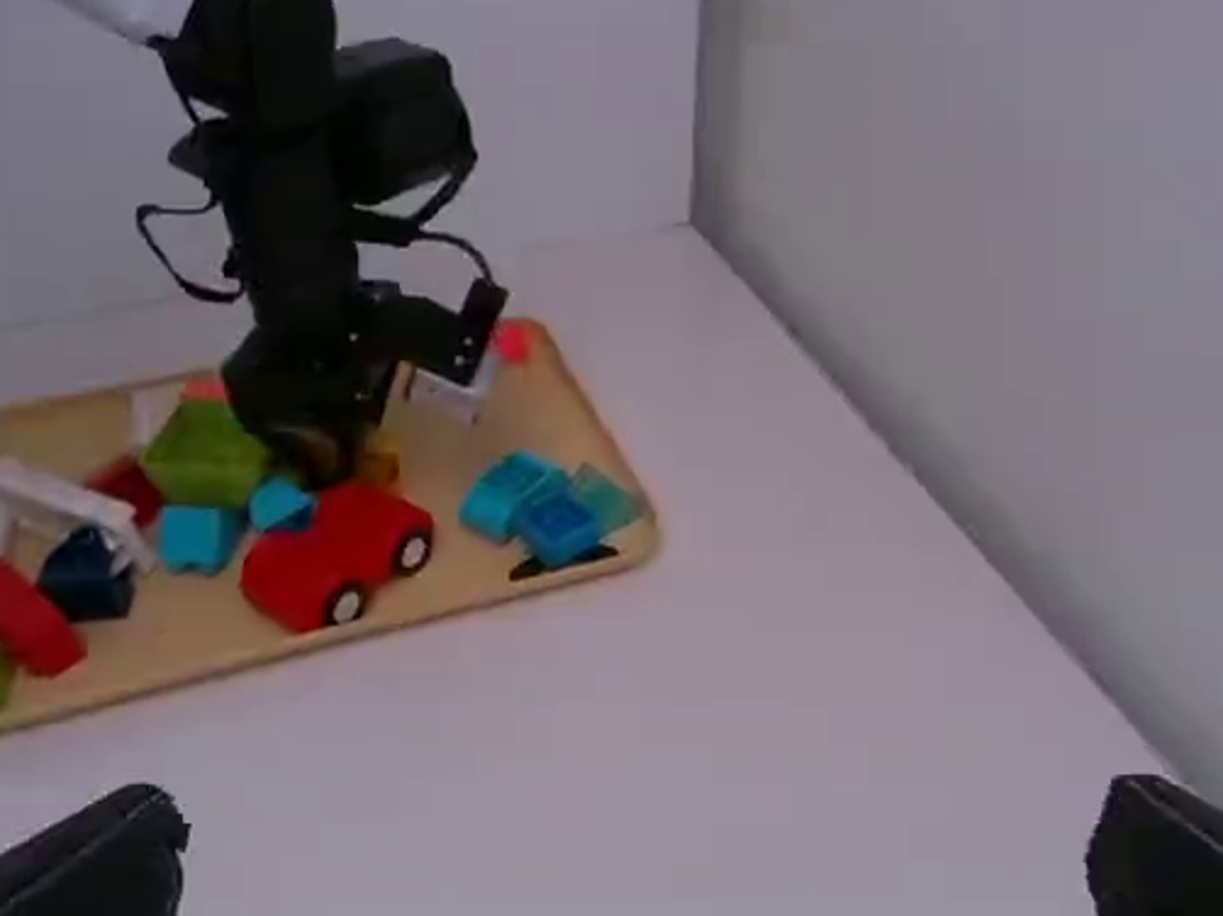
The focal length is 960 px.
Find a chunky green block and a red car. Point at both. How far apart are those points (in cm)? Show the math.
Chunky green block: at (203, 459), depth ≈ 51.9 cm
Red car: at (317, 576), depth ≈ 47.4 cm
Difference in the image plane ≈ 9.8 cm
Depth difference = 51.9 - 47.4 = 4.5 cm
Total distance = √(difference in the image plane² + depth difference²) = √(9.8² + 4.5²) = 10.8 cm
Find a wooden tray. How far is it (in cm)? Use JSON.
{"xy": [191, 629], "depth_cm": 48.0}
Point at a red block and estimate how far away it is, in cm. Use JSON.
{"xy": [8, 605], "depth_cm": 44.6}
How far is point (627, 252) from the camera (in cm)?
82.1
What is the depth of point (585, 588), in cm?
51.3
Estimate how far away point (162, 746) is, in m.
0.431
